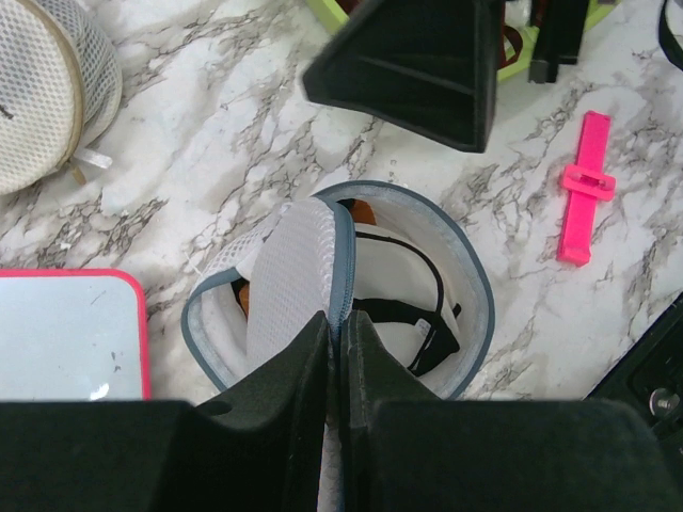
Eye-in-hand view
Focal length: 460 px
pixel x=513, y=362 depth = 0.399 m
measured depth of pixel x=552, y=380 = 0.397 m
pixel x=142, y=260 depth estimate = 0.401 m
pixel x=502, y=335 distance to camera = 0.403 m
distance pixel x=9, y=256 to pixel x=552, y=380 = 0.477 m
